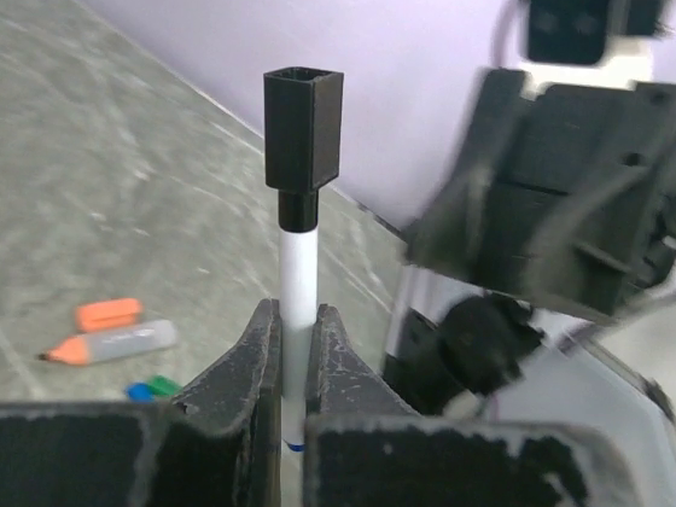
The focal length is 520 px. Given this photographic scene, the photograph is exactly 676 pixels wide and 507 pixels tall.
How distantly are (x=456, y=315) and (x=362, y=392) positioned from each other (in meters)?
0.42

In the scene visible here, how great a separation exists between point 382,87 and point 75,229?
0.42 m

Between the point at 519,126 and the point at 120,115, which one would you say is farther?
the point at 120,115

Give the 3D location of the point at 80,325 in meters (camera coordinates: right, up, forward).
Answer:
(-0.195, -0.054, 0.389)

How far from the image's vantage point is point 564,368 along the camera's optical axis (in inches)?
31.00

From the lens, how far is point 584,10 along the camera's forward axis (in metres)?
0.24

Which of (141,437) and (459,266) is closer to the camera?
(141,437)

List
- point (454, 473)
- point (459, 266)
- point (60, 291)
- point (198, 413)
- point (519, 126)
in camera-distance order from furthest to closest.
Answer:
point (60, 291) > point (519, 126) > point (459, 266) > point (198, 413) > point (454, 473)

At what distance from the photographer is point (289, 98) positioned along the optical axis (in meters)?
0.10

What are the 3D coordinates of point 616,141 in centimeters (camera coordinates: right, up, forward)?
(10.9, 4.4, 20.5)

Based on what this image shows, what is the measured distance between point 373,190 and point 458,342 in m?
0.34

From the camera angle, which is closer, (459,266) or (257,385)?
(257,385)

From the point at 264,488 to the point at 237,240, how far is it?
49.5cm

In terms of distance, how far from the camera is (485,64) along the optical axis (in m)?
0.63

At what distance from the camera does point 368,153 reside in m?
0.74

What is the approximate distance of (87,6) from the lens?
69.8 cm

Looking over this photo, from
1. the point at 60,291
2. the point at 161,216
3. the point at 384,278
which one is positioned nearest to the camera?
the point at 60,291

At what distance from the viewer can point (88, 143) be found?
1.680 feet

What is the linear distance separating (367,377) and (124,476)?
0.06 metres

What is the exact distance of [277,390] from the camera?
84mm

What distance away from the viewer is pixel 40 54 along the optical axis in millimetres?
549

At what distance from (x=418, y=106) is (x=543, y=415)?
43.4 centimetres

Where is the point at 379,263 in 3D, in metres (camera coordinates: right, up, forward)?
(0.053, -0.013, 0.673)
